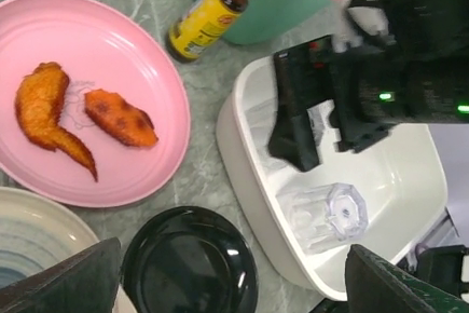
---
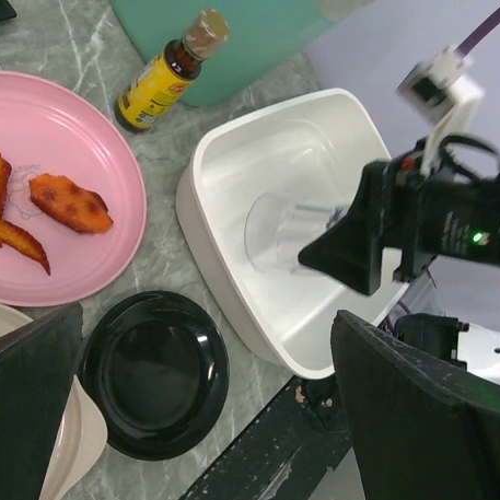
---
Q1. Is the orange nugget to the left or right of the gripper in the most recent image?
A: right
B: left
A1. B

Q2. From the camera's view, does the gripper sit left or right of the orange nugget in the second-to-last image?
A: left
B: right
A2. B

